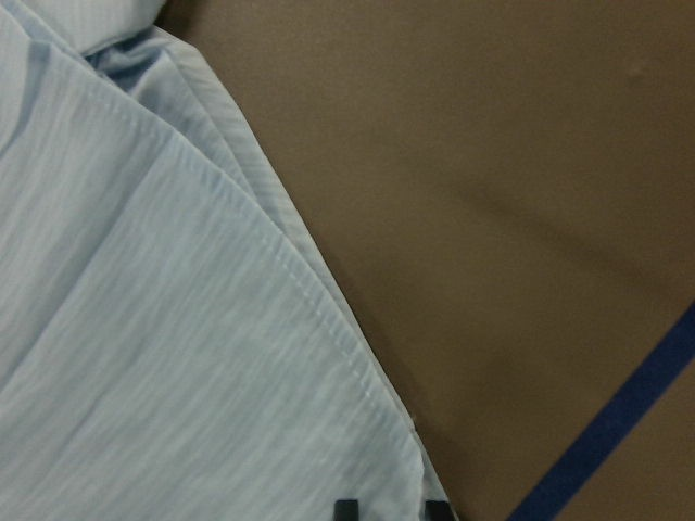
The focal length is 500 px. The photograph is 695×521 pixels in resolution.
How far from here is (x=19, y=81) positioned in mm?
180

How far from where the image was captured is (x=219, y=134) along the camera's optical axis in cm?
17.2

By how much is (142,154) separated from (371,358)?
104mm

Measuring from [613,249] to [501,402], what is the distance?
5.7cm

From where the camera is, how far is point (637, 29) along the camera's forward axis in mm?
151

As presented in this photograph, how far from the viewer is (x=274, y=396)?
0.540 feet

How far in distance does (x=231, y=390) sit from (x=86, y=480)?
63mm

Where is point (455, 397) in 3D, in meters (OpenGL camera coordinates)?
(0.034, -0.044, -0.158)

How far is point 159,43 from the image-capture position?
0.170m

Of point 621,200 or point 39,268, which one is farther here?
point 39,268

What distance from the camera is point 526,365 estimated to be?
15.4cm

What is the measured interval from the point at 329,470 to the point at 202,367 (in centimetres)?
5.4

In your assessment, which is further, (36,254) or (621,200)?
(36,254)

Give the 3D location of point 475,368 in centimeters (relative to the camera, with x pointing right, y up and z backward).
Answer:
(3.9, -3.4, -15.7)

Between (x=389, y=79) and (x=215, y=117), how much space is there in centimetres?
6.0

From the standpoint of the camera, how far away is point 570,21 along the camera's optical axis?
0.155 metres

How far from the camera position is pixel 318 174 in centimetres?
16.9

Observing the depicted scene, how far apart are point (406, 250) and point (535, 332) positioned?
0.154 feet

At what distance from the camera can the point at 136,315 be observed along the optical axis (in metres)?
0.173

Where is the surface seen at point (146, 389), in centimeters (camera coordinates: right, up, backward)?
(-7.0, -4.5, -17.2)

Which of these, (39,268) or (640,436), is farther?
(39,268)
